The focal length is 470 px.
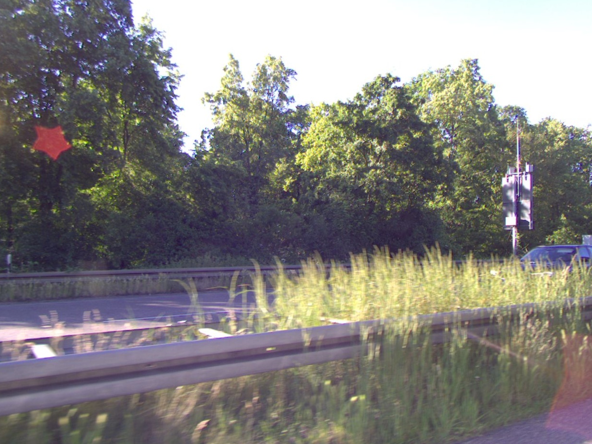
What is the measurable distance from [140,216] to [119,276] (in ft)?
16.7

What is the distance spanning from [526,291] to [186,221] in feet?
50.8

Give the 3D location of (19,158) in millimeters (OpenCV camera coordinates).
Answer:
(-9629, -2125, 15673)

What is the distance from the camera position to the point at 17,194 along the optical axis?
668 inches

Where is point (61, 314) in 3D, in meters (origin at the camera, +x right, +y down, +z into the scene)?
(-4.90, 1.85, 9.43)

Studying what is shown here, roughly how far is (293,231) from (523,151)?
55.9 ft

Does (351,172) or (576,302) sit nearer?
(576,302)

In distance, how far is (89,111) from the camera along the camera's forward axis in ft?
50.2

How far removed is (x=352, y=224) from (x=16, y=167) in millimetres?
13531

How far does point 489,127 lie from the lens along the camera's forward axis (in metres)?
31.8

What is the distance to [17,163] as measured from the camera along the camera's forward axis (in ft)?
51.8

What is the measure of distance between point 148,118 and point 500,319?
54.3 feet

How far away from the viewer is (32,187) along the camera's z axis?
56.3 feet

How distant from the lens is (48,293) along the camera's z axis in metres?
12.8

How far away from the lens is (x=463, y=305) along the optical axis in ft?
16.7

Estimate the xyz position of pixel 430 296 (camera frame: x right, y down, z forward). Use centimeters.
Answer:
(141, 76, 512)

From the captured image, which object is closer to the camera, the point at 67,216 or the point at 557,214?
the point at 67,216

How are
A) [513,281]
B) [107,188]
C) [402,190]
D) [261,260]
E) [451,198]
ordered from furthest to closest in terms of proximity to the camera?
[451,198] > [402,190] > [107,188] > [261,260] > [513,281]

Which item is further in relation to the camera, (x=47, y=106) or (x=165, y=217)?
(x=165, y=217)

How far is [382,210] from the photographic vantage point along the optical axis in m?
24.4

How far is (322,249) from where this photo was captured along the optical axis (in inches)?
816

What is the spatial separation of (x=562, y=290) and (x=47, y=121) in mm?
16559

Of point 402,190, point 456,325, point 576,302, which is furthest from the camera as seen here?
point 402,190
